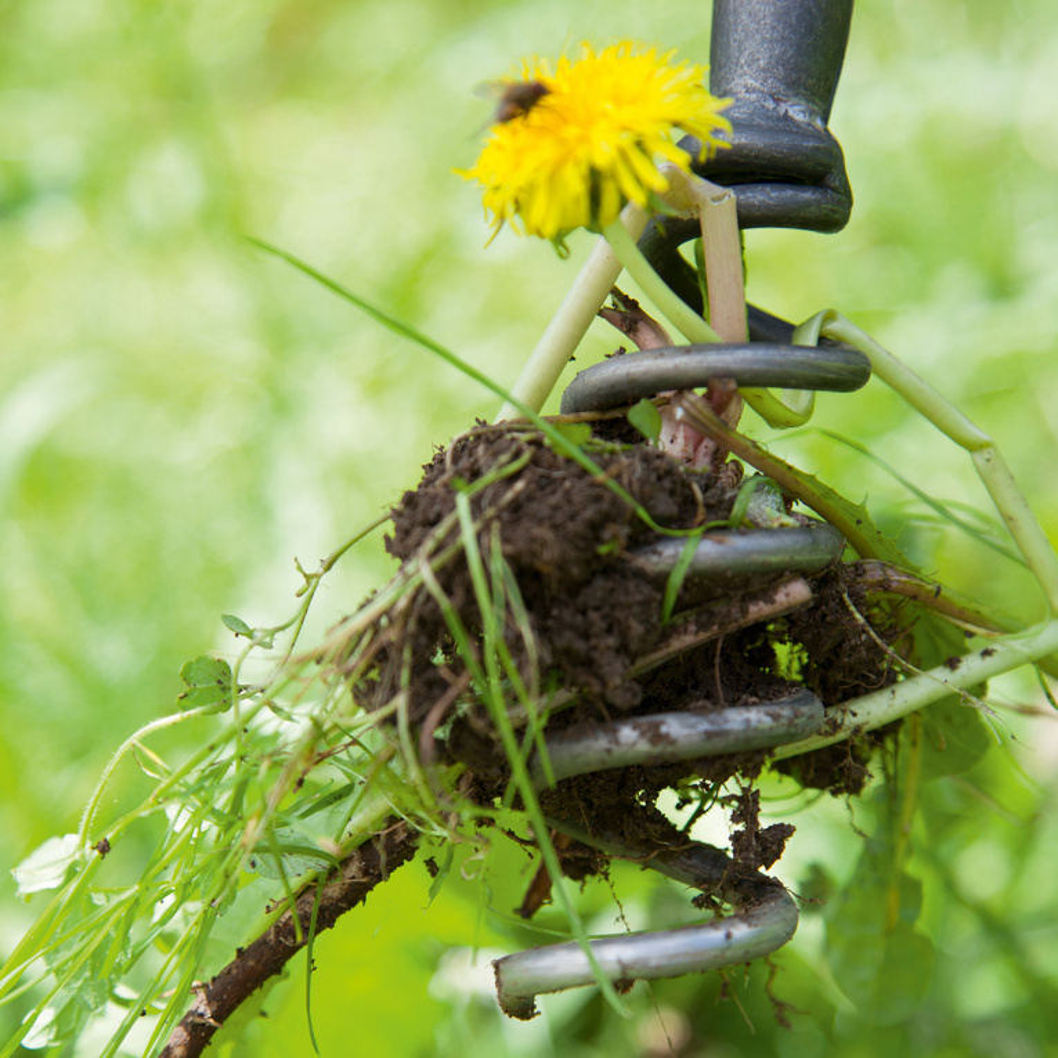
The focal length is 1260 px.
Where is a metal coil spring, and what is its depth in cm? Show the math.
Pixel: (688, 725)
Endpoints: (632, 979), (754, 310)
Span in pixels = √((754 − 632)² + (979 − 310)²) = 680 px
Physical span ≈ 11.2 cm
Depth = focal length × physical span / span in pixels = 1260 × 11.2 / 680 = 20.8 cm
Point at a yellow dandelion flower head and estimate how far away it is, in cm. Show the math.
Pixel: (592, 138)
Endpoints: (484, 197), (706, 72)
Span in pixels = √((706 − 484)² + (197 − 72)²) = 255 px
Physical span ≈ 4.0 cm
Depth = focal length × physical span / span in pixels = 1260 × 4.0 / 255 = 19.8 cm
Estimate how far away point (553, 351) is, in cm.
23.6
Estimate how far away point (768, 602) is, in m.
0.212
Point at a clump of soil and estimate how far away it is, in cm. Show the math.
Pixel: (602, 624)
Endpoints: (390, 537), (863, 761)
Span in pixels = √((863 − 390)² + (761 − 537)²) = 523 px
Physical span ≈ 8.5 cm
Depth = focal length × physical span / span in pixels = 1260 × 8.5 / 523 = 20.5 cm
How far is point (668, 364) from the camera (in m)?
0.215
